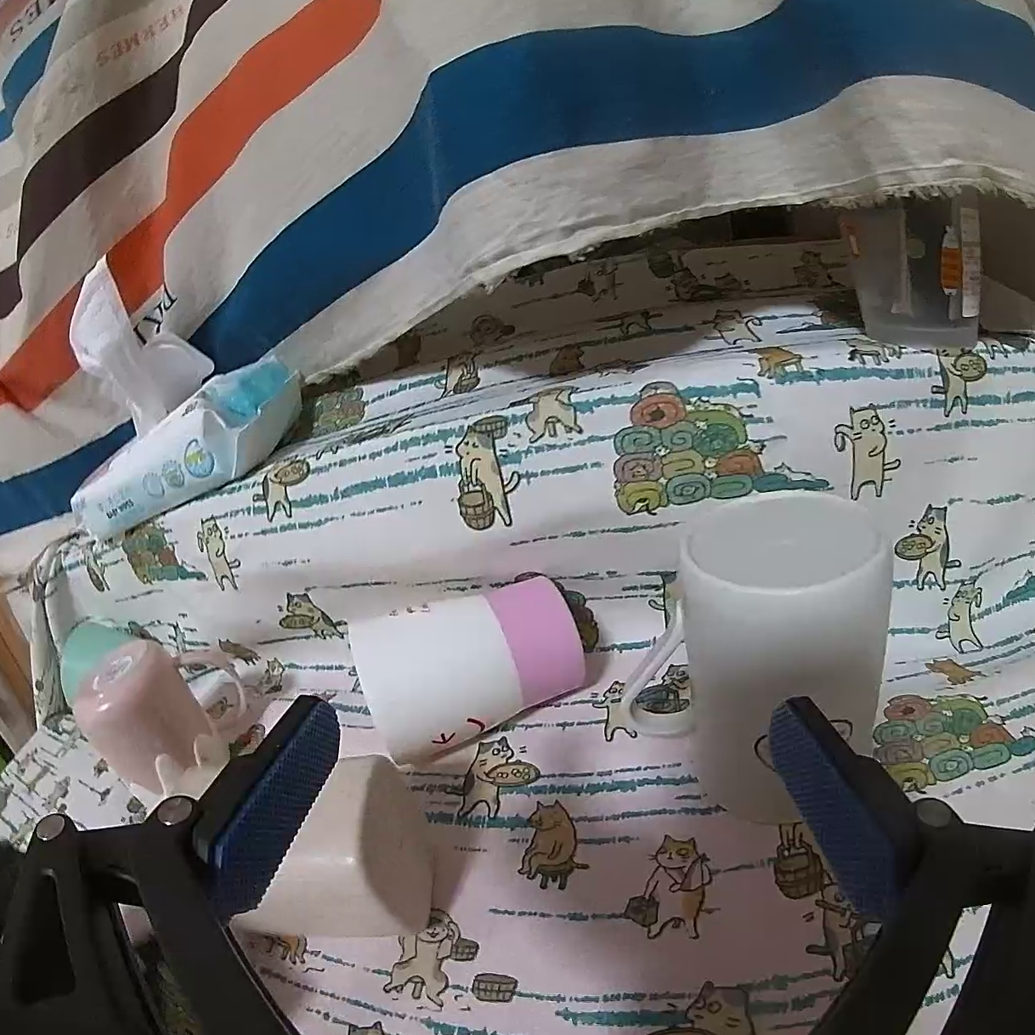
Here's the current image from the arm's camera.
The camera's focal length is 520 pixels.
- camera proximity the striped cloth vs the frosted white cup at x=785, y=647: the frosted white cup
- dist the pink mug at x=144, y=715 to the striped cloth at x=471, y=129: 13.6 in
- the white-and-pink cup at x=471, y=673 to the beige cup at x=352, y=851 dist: 4.1 in
